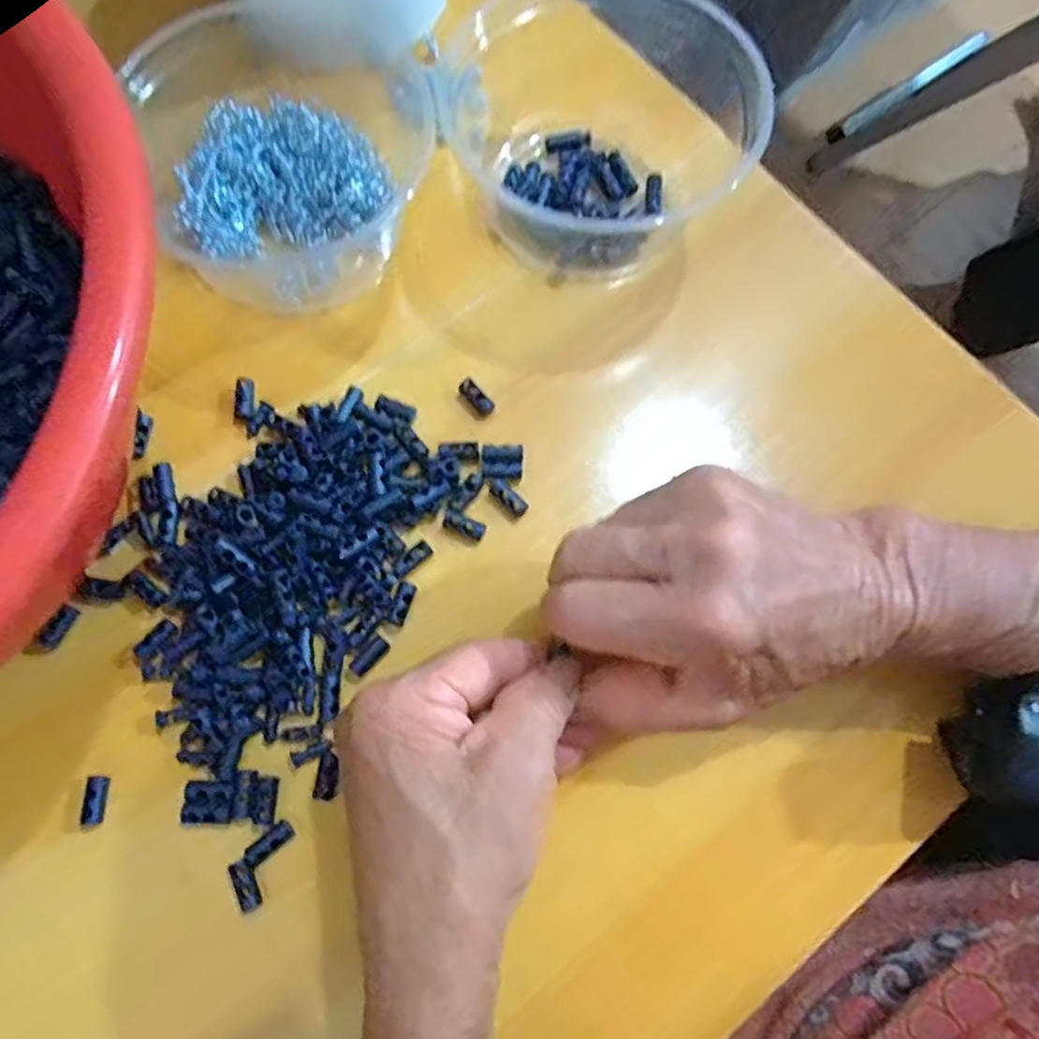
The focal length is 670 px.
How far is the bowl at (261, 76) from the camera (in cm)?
31.1
